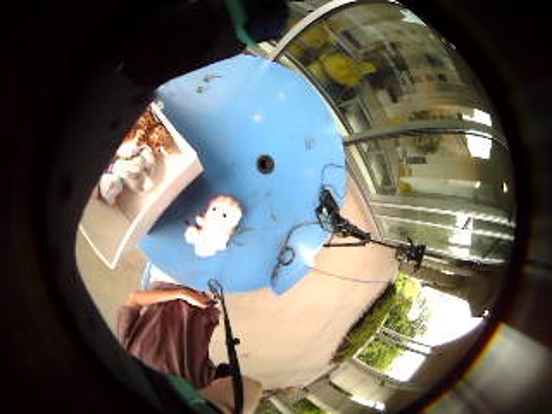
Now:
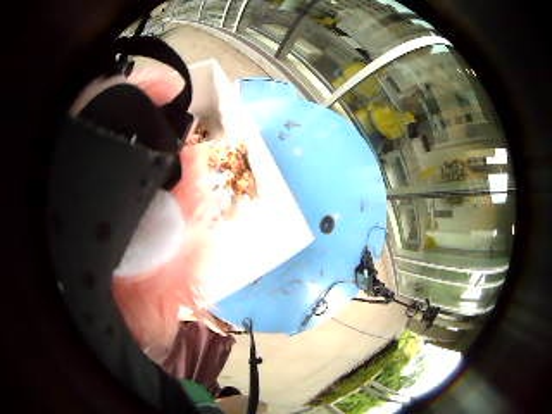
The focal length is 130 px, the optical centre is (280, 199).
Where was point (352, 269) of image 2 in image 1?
[312, 210]
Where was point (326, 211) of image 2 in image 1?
[262, 151]
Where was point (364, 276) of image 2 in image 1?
[325, 215]
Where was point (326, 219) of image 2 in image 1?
[263, 159]
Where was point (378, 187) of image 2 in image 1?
[326, 124]
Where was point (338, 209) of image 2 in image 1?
[277, 148]
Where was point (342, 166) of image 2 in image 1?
[274, 104]
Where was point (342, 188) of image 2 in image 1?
[278, 126]
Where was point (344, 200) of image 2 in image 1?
[282, 138]
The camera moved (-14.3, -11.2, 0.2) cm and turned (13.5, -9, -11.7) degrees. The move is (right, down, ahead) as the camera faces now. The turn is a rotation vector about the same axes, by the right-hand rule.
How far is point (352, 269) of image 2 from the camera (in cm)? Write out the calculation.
Match in image 1: (312, 210)
Lens distortion: too large to triangulate
Depth by eye ≈ 54.5 cm
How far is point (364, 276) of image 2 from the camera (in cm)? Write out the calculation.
Match in image 1: (325, 215)
Lens distortion: too large to triangulate
Depth by eye ≈ 49.2 cm
